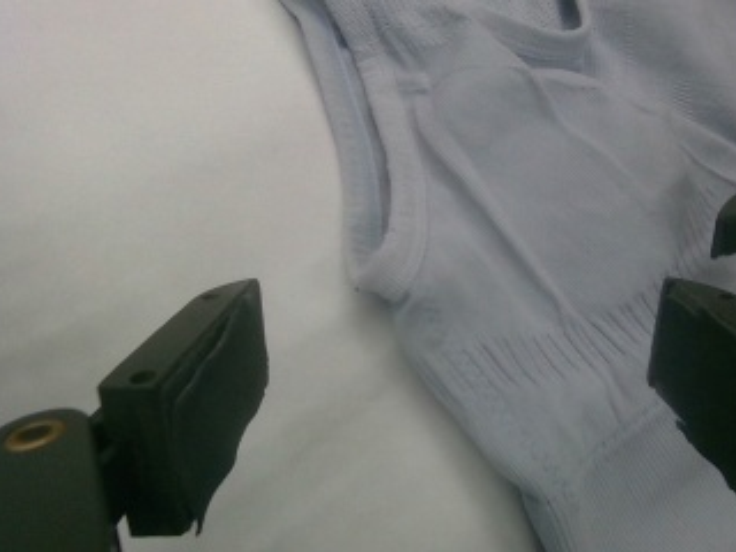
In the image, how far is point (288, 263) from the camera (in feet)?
0.573

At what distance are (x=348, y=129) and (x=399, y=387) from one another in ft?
0.358

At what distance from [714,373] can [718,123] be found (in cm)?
18.6

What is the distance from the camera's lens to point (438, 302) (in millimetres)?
160

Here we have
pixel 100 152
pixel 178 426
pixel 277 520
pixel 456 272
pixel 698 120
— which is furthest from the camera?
pixel 698 120

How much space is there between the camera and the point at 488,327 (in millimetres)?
160

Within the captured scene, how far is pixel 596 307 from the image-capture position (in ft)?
0.551

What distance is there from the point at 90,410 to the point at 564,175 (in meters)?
0.176

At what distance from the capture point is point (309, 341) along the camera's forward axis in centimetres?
16.2

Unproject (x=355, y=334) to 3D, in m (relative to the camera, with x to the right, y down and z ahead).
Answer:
(-0.004, 0.019, 0.165)

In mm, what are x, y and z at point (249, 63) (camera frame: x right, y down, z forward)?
(-50, -92, 219)

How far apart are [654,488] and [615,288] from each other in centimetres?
6.6

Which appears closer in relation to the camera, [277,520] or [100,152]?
[277,520]

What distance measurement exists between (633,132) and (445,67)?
8.3 centimetres

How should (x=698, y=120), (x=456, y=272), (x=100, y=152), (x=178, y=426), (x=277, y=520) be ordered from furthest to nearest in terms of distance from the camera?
(x=698, y=120), (x=100, y=152), (x=456, y=272), (x=277, y=520), (x=178, y=426)

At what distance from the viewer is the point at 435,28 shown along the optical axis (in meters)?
0.213

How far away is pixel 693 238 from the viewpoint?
184 millimetres

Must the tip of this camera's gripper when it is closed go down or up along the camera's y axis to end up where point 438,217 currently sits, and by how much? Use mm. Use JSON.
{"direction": "up", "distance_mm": 28}

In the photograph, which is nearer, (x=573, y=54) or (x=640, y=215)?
(x=640, y=215)

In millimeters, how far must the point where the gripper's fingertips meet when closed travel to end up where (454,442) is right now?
59

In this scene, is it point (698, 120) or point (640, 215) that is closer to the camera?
point (640, 215)

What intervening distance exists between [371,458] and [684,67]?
218mm

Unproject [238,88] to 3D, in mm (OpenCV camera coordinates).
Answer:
(-53, -78, 211)

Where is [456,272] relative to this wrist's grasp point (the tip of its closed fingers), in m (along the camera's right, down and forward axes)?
(0.011, -0.009, 0.051)

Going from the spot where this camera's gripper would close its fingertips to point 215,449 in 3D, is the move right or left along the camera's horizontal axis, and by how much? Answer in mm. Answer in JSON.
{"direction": "left", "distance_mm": 42}

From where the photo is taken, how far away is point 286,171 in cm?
19.4

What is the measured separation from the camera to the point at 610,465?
145mm
